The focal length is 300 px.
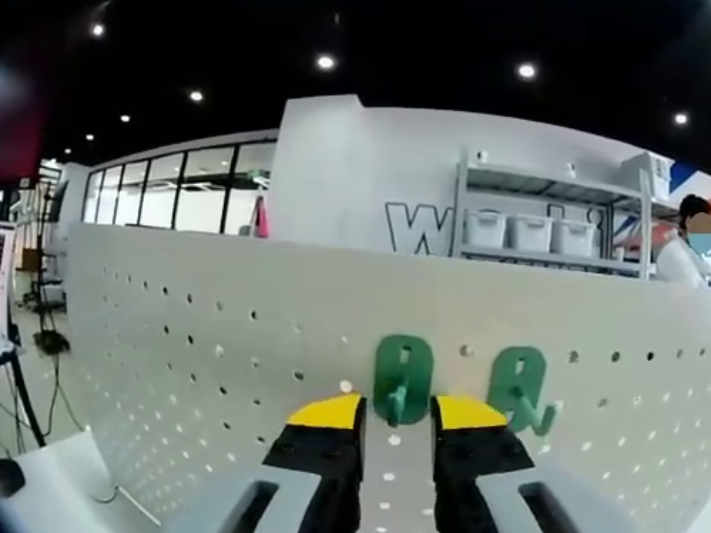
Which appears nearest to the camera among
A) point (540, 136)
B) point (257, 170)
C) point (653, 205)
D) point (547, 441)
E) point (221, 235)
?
point (547, 441)

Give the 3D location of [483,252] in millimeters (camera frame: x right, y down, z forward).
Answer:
(830, -86, 1835)

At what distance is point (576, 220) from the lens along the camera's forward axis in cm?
212.5

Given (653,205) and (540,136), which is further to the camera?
(540,136)

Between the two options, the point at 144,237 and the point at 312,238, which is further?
the point at 312,238

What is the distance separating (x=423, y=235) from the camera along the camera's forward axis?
2473 millimetres

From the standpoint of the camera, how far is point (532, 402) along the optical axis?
0.359ft

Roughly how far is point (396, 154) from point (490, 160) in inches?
33.13

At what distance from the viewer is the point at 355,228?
8.568ft

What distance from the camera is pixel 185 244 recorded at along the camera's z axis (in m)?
0.161

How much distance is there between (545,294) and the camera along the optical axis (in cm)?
10.9

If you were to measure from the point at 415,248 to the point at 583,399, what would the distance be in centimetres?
243.2

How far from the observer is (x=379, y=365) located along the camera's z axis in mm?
129

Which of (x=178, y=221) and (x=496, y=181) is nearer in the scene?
(x=496, y=181)

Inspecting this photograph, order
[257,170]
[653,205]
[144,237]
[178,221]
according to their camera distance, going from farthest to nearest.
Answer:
[178,221], [257,170], [653,205], [144,237]

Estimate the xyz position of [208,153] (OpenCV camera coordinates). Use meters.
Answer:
(-2.125, -1.554, 3.696)

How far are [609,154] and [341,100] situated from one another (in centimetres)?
268.2

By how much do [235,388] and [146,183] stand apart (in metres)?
5.473

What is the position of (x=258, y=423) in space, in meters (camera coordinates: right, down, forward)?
(-0.058, 0.089, 0.150)

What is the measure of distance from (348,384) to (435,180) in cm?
254.0

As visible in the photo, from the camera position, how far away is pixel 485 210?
92.05 inches

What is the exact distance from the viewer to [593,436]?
100mm

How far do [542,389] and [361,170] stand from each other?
2656 millimetres
